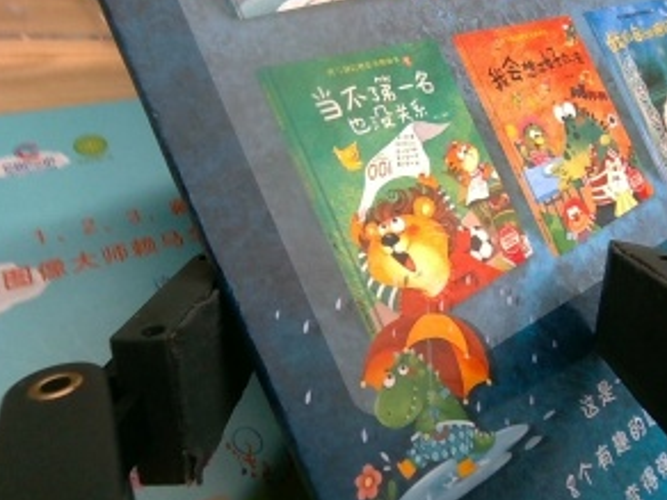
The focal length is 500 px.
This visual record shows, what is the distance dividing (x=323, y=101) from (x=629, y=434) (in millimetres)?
83

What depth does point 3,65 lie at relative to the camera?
220 millimetres

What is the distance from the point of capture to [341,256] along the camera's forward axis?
8.0cm

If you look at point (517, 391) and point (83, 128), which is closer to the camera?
point (517, 391)

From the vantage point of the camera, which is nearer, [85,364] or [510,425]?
[85,364]

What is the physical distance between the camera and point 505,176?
0.108m

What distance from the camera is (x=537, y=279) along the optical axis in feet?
0.301

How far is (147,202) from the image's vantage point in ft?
0.529

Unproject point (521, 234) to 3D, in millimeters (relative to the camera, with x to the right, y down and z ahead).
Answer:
(42, -4, 106)

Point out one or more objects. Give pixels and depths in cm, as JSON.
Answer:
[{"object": "teal book", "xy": [7, 254], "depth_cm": 14.3}]

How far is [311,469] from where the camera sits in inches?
2.88

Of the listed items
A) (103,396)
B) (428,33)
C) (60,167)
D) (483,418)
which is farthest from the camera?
(60,167)

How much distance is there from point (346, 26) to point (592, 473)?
95 mm

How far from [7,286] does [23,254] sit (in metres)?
0.010

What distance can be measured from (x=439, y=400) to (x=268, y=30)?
0.068 metres

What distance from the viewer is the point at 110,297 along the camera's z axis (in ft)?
0.457

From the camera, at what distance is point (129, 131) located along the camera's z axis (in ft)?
0.581

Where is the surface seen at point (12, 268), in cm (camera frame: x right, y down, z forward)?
(-8.5, 0.5, 14.1)
